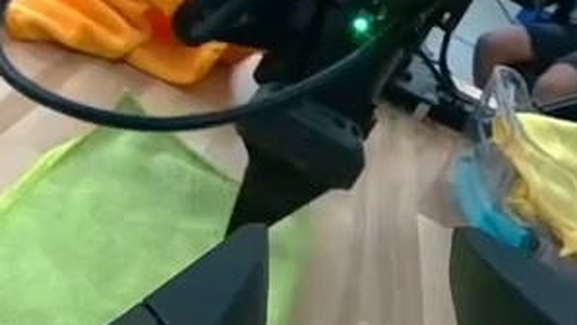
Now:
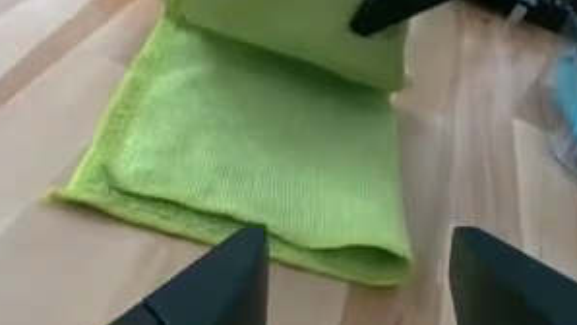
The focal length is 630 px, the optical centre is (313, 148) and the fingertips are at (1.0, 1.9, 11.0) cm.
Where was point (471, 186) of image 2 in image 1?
[379, 280]
